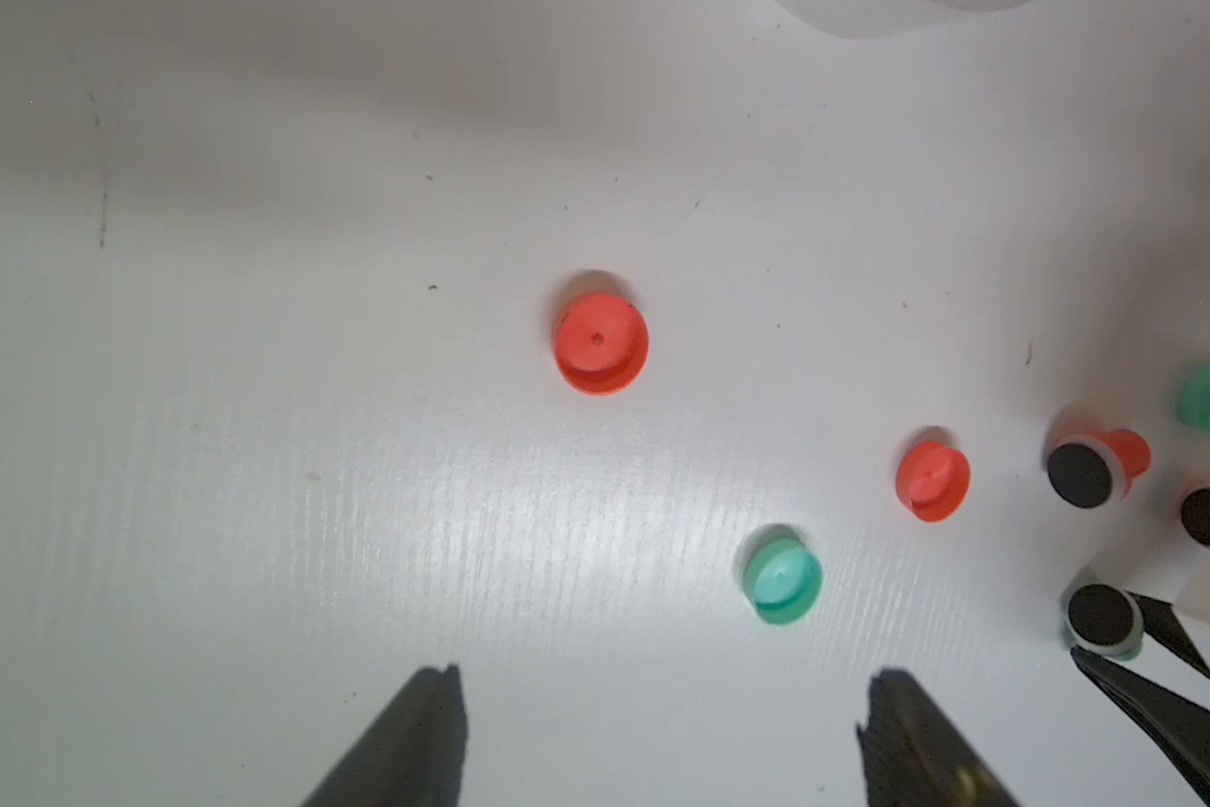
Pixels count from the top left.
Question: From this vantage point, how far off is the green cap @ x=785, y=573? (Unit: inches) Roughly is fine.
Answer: 9 inches

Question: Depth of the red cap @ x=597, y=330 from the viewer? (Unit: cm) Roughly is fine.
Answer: 19 centimetres

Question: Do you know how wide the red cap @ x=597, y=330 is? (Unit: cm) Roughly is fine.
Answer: 3 centimetres

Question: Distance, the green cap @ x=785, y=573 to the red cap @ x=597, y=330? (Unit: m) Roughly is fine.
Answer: 0.11 metres

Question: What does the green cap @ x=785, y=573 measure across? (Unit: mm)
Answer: 26 millimetres

